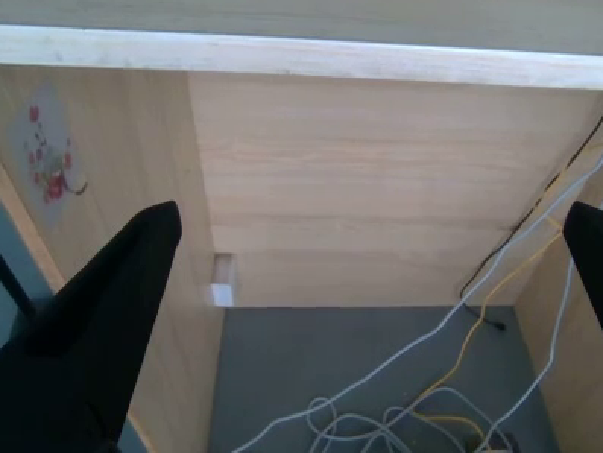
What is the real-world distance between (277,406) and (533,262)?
2.078 feet

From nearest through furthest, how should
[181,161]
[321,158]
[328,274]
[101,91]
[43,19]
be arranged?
1. [43,19]
2. [101,91]
3. [181,161]
4. [321,158]
5. [328,274]

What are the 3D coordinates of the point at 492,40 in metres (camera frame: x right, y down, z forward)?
(0.079, -0.076, 0.203)

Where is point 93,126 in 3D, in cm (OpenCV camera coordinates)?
(-16.1, -7.7, 41.1)

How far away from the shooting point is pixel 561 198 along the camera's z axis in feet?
3.05

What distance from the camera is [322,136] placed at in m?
0.84

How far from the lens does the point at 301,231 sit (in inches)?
39.55

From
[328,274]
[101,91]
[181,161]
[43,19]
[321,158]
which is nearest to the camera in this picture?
[43,19]

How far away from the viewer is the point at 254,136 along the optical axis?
83.3 cm

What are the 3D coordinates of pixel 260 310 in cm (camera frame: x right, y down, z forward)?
(-9.2, 19.9, 119.4)

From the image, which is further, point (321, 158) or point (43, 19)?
point (321, 158)

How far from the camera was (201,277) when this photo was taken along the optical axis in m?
0.90

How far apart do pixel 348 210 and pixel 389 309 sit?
34.2 cm

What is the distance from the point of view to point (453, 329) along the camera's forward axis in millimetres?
1155

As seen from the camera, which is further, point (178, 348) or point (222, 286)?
point (222, 286)

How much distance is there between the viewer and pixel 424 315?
1.18 metres

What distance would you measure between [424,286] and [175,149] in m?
0.69

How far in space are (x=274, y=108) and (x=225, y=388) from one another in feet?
1.99

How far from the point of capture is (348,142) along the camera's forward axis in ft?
2.78

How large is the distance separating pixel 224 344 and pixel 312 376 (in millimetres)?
210

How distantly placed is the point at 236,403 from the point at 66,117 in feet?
2.70

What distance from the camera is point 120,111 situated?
1.567ft

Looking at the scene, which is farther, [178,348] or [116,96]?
[178,348]
